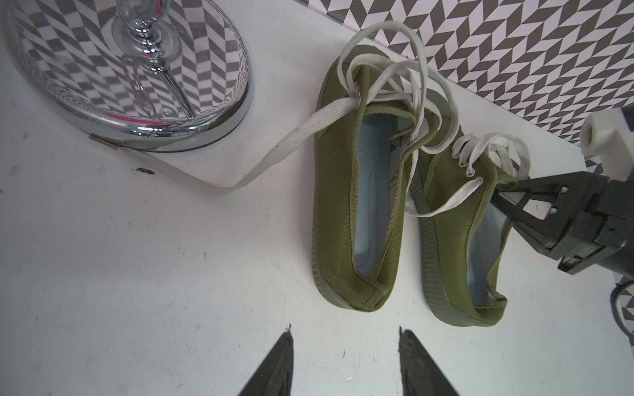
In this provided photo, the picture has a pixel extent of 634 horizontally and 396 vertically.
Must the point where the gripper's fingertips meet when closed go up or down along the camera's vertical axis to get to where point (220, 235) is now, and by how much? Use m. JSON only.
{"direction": "up", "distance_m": 0.026}

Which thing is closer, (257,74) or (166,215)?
(166,215)

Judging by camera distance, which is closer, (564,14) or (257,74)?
(257,74)

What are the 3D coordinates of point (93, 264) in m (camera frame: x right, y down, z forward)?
(-0.164, 0.039, 0.155)

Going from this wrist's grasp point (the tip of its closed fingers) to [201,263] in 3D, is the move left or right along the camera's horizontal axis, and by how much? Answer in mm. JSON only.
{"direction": "left", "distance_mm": 103}

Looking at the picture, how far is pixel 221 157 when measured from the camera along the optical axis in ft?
0.675

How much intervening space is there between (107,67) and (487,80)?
54.6 centimetres

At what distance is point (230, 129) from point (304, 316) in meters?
0.176

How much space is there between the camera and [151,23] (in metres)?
0.173

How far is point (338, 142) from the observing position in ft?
0.659

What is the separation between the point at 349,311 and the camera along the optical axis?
0.725 feet

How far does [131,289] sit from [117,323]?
0.069 ft

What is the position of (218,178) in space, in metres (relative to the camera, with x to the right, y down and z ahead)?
(-0.099, -0.023, 0.202)

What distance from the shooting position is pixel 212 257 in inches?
7.25

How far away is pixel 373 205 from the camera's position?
24.0cm

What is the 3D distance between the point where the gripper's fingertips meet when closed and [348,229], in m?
0.098

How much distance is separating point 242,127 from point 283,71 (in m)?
0.091

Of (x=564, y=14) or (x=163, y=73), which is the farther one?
(x=564, y=14)

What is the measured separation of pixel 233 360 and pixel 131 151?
0.581 feet

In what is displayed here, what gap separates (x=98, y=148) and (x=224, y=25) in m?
0.151

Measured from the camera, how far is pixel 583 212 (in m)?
0.198

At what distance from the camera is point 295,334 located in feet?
0.645

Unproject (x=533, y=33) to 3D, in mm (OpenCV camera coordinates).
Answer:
(317, -250, 341)

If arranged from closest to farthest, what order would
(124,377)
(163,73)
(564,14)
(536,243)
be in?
(124,377) < (163,73) < (536,243) < (564,14)

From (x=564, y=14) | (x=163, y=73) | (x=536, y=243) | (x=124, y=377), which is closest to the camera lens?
(x=124, y=377)

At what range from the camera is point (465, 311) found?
226mm

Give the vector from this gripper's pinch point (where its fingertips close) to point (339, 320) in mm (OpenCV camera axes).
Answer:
(12, 54, 120)
